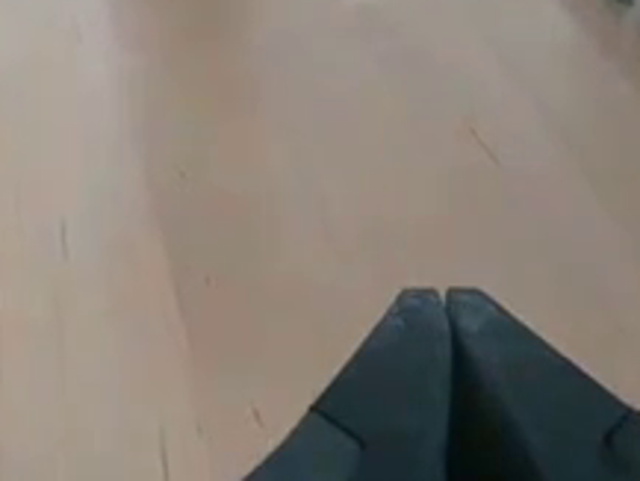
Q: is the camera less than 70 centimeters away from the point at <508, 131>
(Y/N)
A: Y.
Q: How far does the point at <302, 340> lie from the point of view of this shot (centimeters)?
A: 26 centimeters.
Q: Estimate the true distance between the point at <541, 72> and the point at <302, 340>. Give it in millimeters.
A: 166 millimeters.
